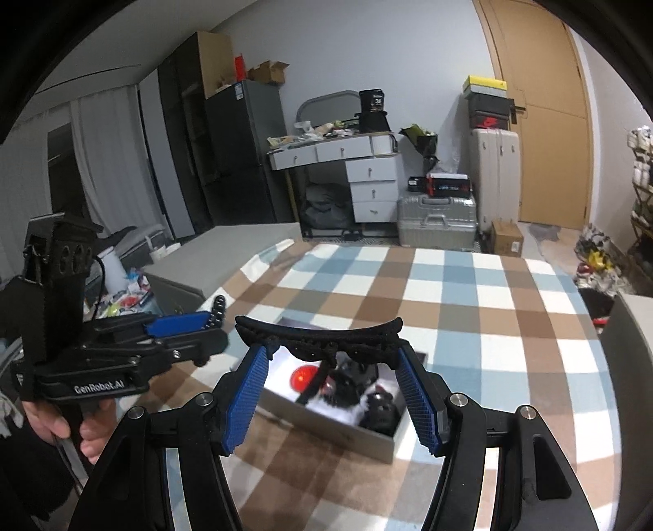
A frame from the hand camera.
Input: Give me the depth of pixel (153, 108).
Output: around 181.6 cm
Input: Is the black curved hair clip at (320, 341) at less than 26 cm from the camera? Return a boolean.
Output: true
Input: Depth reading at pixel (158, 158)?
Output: around 220.0 cm
